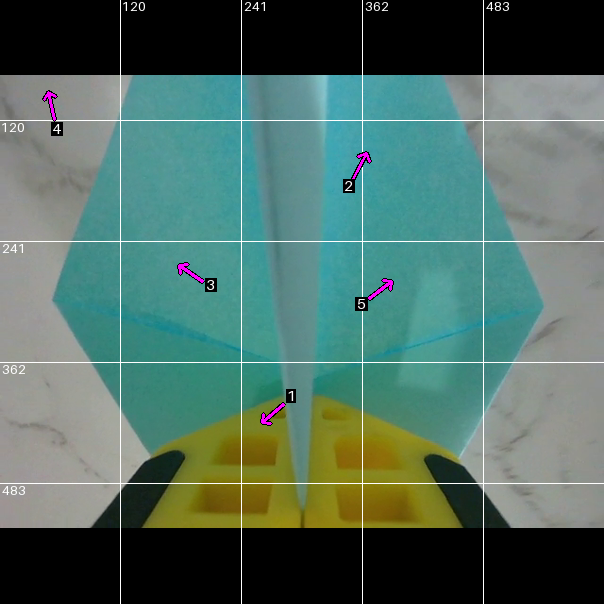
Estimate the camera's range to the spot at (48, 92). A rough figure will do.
Around 4 inches
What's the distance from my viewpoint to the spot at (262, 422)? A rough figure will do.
Around 3 inches
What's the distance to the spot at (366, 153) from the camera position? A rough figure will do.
Around 4 inches
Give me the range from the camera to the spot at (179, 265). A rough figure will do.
Around 4 inches
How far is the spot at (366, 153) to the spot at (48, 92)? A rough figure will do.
Around 4 inches
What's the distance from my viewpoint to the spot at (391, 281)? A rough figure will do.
Around 4 inches
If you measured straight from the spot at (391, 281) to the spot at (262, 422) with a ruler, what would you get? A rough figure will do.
Around 2 inches
